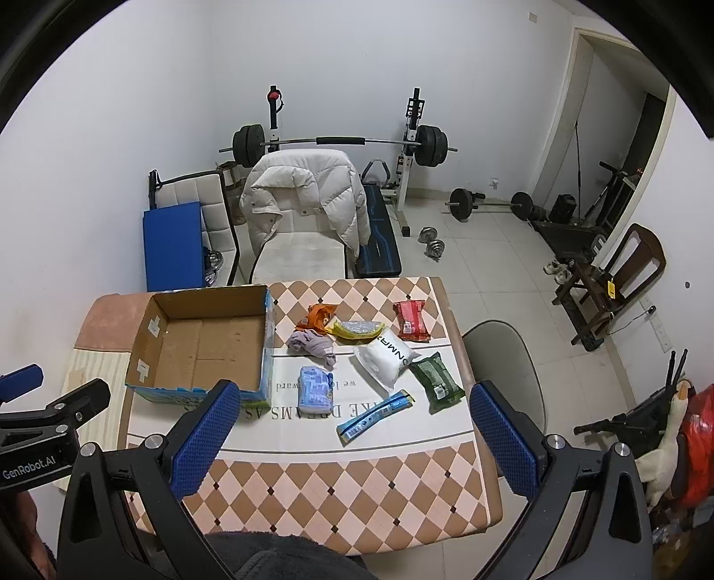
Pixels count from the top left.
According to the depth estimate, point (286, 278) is 1.13 m from the camera.
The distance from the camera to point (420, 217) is 2.15 m.
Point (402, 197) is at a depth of 2.04 m.
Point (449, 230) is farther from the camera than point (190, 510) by 1.72 m.
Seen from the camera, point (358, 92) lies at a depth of 1.56 m.
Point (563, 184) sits 2.12 m from the camera.
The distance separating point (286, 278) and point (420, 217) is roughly 1.45 m.
